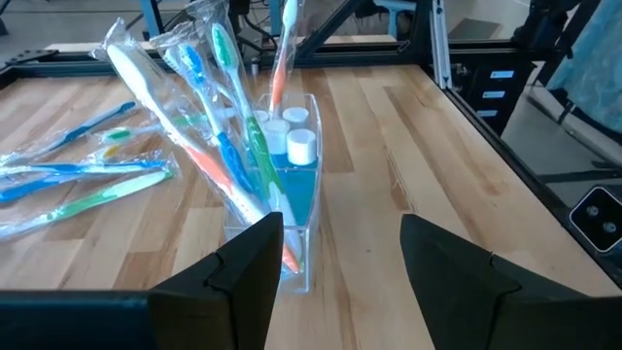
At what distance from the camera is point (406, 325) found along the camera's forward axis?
0.229 meters

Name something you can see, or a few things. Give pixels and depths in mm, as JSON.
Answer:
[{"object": "teal white-capped tubes", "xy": [301, 148], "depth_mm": 237}]

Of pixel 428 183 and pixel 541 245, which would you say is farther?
pixel 428 183

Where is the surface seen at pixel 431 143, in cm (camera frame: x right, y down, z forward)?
(15.3, -4.4, 40.5)

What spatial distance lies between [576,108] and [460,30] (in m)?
1.654

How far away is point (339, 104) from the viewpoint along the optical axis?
0.485 meters

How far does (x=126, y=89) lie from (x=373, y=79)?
16.45 inches

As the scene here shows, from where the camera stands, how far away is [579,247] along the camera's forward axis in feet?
0.918

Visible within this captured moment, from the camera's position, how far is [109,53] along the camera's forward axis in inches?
7.18

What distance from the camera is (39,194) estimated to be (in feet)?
1.083

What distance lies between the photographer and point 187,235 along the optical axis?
292 mm

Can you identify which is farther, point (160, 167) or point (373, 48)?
point (373, 48)

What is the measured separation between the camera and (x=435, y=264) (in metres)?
0.080

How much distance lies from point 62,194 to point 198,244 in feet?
0.572

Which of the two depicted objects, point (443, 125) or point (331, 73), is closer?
point (443, 125)

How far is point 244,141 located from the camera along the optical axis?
0.743ft

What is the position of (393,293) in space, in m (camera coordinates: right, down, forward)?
(0.063, 0.092, 0.248)

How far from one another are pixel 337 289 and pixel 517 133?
7.246 feet
